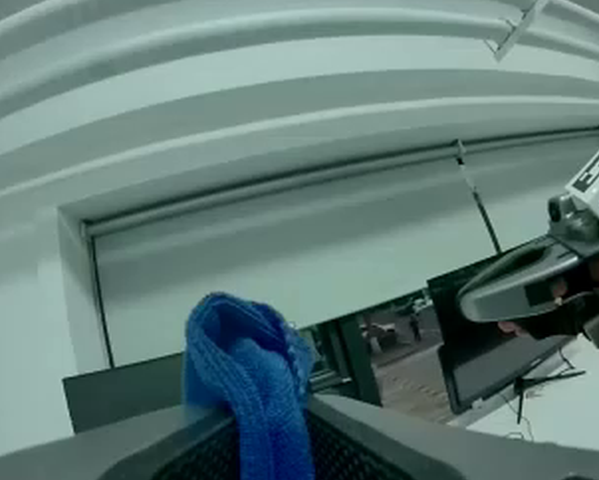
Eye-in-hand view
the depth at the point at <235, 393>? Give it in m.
~0.085 meters

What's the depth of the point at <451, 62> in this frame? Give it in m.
~1.194 meters

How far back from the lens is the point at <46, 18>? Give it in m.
~0.479 meters

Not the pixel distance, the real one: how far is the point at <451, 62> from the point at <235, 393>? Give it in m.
~1.575 meters

